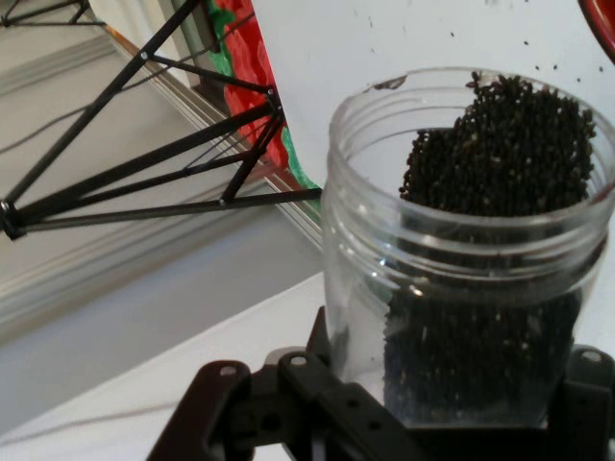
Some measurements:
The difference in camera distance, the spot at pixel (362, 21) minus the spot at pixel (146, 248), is -565 mm.
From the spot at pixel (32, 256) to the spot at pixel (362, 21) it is 842 mm.
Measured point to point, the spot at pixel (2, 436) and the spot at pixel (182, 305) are 308 mm apart.
